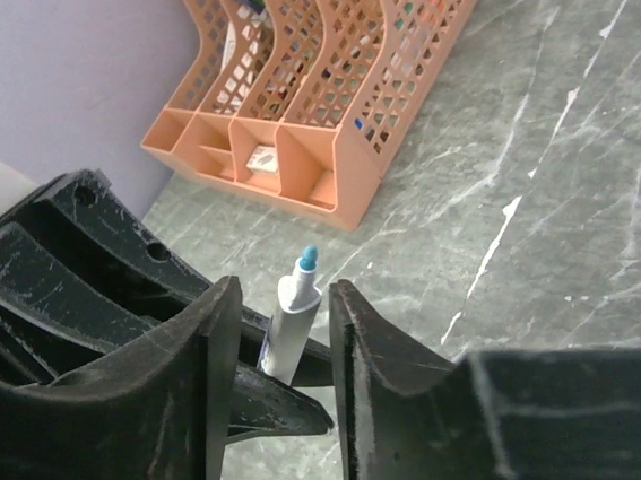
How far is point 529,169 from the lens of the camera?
43.1cm

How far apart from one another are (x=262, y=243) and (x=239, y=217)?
0.064 metres

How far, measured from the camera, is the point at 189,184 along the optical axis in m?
0.708

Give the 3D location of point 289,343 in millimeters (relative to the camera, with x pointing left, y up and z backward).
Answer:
(9, -32, -150)

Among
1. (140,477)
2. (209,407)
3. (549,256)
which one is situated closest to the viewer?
(140,477)

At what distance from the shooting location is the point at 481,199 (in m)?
0.444

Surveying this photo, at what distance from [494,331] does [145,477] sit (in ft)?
1.173

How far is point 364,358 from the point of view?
0.276ft

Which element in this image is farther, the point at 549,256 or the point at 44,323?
the point at 549,256

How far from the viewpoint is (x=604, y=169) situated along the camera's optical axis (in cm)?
39.6

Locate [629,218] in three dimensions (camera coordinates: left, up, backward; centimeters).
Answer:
(-22.9, 1.6, -37.0)

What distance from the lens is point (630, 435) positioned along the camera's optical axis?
32 mm

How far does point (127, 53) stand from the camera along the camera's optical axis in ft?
2.183

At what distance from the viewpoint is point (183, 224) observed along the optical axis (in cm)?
67.0

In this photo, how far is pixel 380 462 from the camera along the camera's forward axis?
66 mm

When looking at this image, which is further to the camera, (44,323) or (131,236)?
(131,236)

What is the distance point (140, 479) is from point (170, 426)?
13 mm

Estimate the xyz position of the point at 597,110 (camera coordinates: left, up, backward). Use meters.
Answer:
(-0.236, 0.111, -0.422)

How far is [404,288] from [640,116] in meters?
0.237

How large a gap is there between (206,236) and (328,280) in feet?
0.695

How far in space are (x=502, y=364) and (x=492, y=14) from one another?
1.948 ft

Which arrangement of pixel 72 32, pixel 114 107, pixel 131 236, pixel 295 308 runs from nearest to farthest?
pixel 295 308, pixel 131 236, pixel 72 32, pixel 114 107

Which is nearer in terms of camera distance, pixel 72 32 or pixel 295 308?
pixel 295 308
